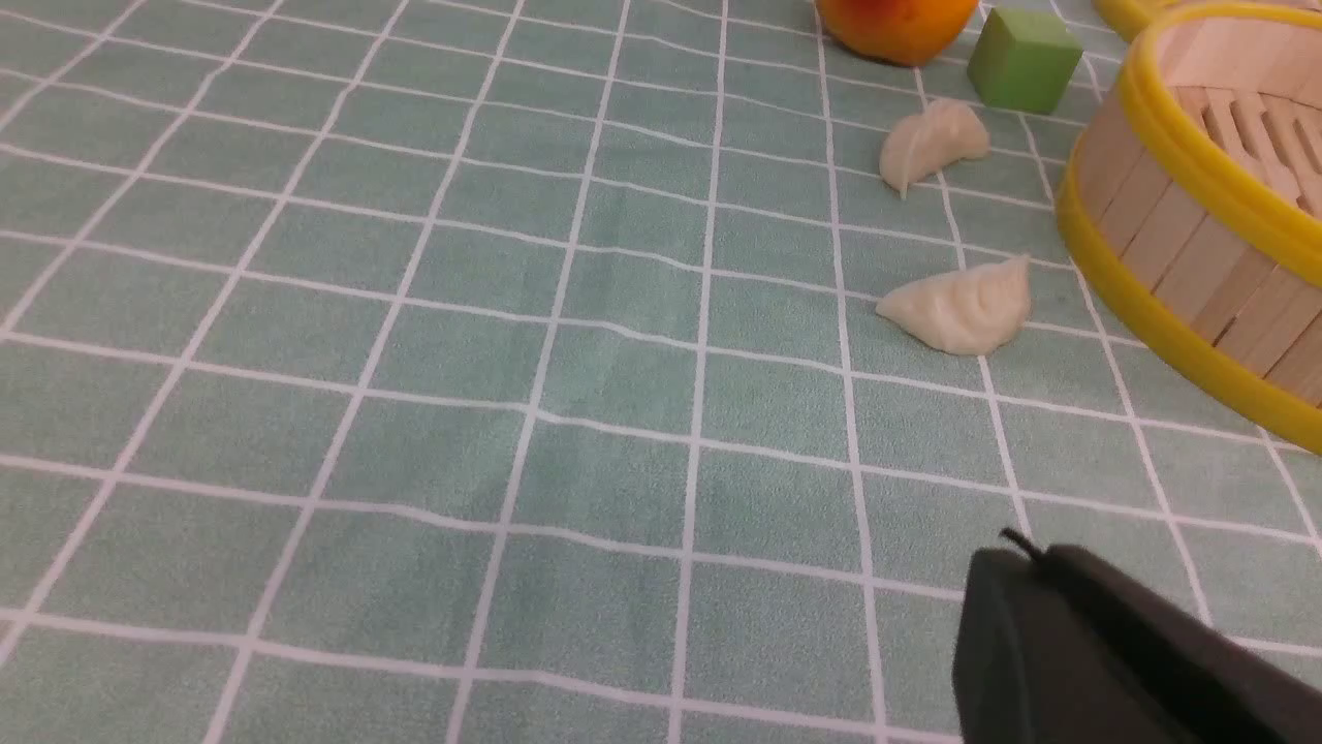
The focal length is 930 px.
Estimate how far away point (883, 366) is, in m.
0.303
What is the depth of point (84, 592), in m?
0.206
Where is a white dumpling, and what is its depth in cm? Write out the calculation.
Location: (962, 308)
Endpoints: (902, 328), (1030, 298)
Span in the image = sqrt((1030 - 902)^2 + (328 - 298)^2) = 131 px
True span ≈ 4.6 cm
Distance from the camera = focal length * true span / span in the image = 930 * 4.6 / 131 = 32.7 cm
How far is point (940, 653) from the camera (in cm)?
23.2
